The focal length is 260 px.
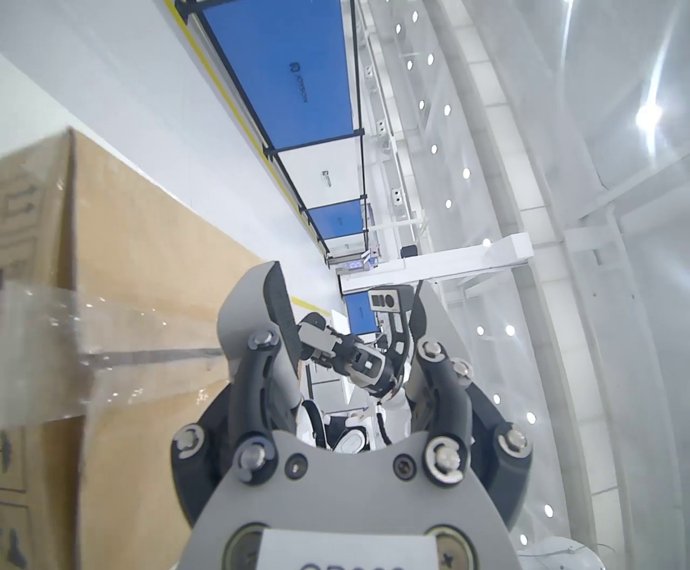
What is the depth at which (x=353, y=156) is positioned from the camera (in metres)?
3.17

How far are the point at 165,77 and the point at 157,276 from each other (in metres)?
1.89

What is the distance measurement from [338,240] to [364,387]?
5398 millimetres

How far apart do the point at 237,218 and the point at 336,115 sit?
4.932ft

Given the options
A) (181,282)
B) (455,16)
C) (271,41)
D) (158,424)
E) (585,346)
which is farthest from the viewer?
(455,16)

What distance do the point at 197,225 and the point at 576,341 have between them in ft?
17.90

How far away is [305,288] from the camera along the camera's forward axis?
390.1 centimetres

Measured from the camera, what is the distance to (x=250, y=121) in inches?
99.57

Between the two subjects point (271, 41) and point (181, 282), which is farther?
point (271, 41)

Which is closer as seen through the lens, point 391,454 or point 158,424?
point 391,454

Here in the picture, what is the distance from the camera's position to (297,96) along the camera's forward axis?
230.6 centimetres

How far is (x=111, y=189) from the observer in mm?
136

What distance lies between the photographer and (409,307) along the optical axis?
1.130ft

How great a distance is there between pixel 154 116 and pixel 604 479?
6666 millimetres

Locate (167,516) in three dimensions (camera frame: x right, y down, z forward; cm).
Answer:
(-10.6, 13.2, 13.6)

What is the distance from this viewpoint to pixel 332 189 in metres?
3.78

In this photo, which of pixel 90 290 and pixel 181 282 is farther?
pixel 181 282

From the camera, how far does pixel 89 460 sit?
0.11 m

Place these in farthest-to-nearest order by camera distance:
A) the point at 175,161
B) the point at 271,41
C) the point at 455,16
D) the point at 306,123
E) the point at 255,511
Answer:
the point at 455,16
the point at 306,123
the point at 271,41
the point at 175,161
the point at 255,511

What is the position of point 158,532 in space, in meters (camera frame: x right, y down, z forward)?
(-0.106, 0.135, 0.128)

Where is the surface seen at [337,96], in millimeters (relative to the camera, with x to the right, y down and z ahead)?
(-140, -1769, 2371)

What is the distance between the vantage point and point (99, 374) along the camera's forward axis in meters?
0.12

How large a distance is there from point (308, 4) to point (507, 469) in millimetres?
2527
